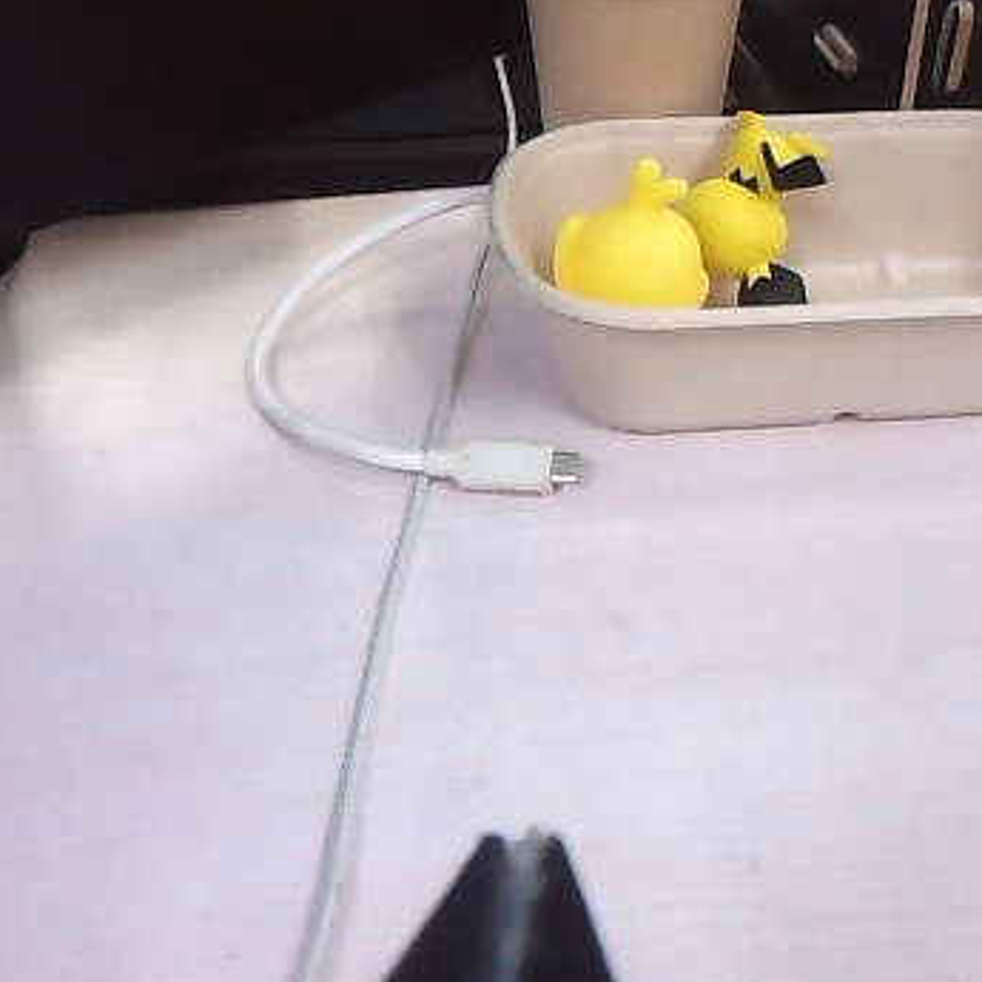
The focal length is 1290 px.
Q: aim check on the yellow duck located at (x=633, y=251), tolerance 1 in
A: No.
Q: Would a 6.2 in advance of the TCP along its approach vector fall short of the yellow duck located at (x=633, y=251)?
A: Yes.
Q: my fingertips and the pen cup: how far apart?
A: 12.2 in.
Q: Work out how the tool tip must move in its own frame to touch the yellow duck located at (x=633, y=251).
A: Right 0.1 in, then down 2.2 in, then forward 9.4 in.
